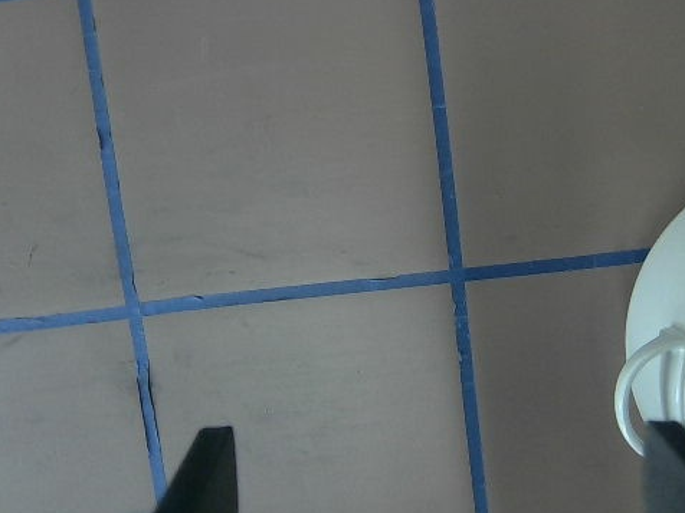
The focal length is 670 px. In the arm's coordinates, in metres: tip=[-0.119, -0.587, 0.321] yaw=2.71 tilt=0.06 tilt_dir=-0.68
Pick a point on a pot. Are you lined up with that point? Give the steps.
Pot: at (681, 272)
Going straight down, the gripper lands at: (427, 241)
Gap right in the picture ~ 0.147 m
Gap up in the picture ~ -0.006 m
Picture right, in the arm's axes = (cos(yaw), sin(yaw)) = (cos(2.71), sin(2.71)) = (-0.908, 0.418)
Picture up, in the arm's axes = (-sin(yaw), cos(yaw)) = (-0.418, -0.908)
Move = gap right * picture right + gap up * picture up = 0.147 * (-0.908, 0.418) + (-0.006) * (-0.418, -0.908) = (-0.131, 0.067) m
Goal = tip + move = (-0.119, -0.587) + (-0.131, 0.067) = (-0.250, -0.520) m
Length of the move = sqrt((-0.131)**2 + 0.067**2) = 0.147 m
Lined up (within 0.02 m)? 0.147 >= 0.02, so no
